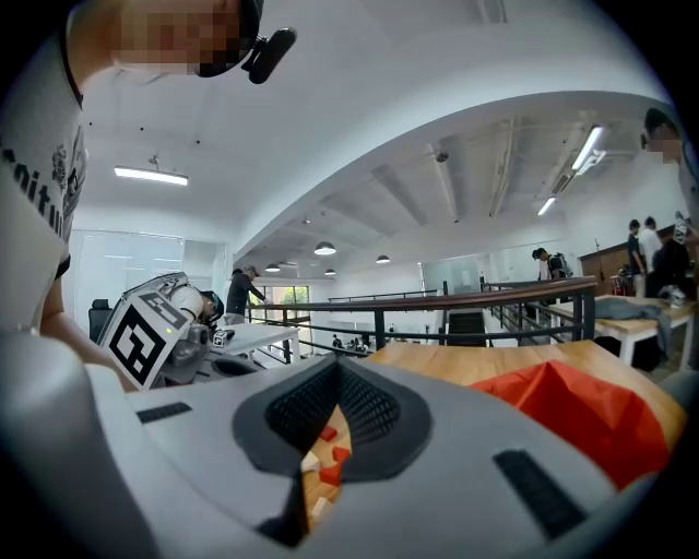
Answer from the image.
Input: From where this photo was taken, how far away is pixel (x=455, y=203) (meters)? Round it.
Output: Approx. 4.00m.
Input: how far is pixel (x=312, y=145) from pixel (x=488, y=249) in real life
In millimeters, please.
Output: Approx. 5855mm.
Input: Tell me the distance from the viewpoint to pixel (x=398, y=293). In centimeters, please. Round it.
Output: Approx. 595cm.
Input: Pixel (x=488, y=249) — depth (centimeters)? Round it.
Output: Approx. 429cm.
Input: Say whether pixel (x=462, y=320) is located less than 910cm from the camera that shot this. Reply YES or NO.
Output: YES.
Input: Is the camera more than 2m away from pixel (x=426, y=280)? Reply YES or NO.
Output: YES.
